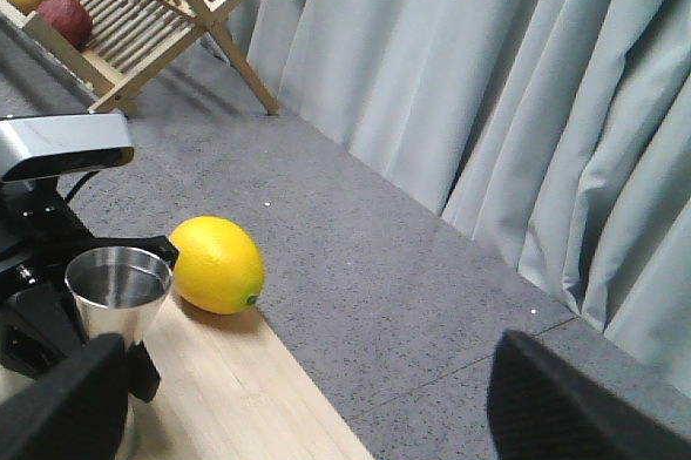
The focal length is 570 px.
left/right shift for the cup seen at (x=119, y=285) ... 0.096 m to the left
gripper tip distance to the lemon ... 0.290 m
the cup seen at (x=119, y=285) forward separation from the jaw tips along the gripper's pointing direction ... 0.154 m
